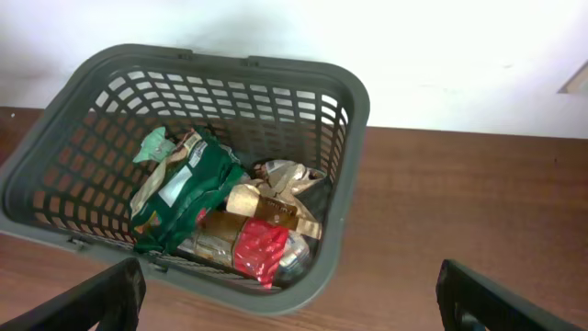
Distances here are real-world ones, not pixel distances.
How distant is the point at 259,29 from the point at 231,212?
11.90 inches

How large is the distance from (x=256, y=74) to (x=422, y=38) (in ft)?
0.85

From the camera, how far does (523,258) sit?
50.6cm

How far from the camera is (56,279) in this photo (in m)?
0.59

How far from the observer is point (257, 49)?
0.52 m

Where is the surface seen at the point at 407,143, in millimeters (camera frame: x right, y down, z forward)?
(249, -44, 638)

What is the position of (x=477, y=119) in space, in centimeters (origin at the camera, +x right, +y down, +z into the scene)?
(37.3, -9.1, 59.4)

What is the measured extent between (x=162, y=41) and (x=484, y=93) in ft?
1.94

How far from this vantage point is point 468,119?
23.57 inches

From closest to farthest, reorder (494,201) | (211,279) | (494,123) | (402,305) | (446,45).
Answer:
(211,279) < (446,45) < (402,305) < (494,201) < (494,123)

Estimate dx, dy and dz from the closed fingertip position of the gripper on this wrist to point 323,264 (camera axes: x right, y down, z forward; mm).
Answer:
(30, 57, 181)

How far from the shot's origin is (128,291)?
0.281 ft

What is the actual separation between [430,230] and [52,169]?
620 mm

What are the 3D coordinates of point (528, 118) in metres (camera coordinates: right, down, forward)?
(0.458, -0.089, 0.569)

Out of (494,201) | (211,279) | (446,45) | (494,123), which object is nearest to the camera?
(211,279)

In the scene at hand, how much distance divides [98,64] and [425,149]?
2.024 feet

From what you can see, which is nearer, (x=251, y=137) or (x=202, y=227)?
(x=202, y=227)

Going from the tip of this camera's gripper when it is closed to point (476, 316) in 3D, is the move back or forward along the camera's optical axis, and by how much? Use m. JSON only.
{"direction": "back", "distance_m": 0.018}

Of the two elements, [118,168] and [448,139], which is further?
[448,139]

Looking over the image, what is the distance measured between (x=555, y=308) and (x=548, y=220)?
5.87 inches

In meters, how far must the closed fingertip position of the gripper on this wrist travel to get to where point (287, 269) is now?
0.38

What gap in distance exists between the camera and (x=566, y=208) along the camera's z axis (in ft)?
1.76

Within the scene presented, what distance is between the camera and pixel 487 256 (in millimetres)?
515

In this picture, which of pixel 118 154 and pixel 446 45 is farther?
pixel 118 154

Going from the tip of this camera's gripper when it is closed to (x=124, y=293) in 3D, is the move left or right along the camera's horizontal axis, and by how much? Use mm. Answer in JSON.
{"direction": "left", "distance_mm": 47}

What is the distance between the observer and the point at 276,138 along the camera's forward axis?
54.4 cm

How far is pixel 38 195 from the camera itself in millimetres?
400
